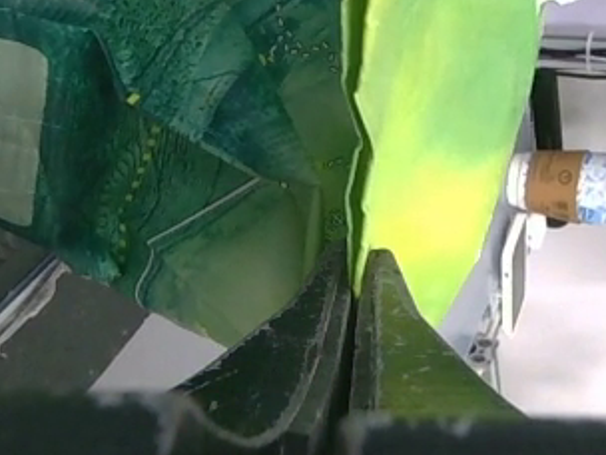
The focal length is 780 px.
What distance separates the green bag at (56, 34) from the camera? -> The green bag at (56, 34) is at a depth of 14.4 centimeters.
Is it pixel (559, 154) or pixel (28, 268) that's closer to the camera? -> Looking at pixel (559, 154) and pixel (28, 268), what sits nearer the lens is pixel (28, 268).
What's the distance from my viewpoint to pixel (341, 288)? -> Pixel (341, 288) sits 11.5 centimeters from the camera.
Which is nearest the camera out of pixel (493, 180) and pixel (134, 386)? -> Checking pixel (493, 180) against pixel (134, 386), the one with less depth is pixel (493, 180).
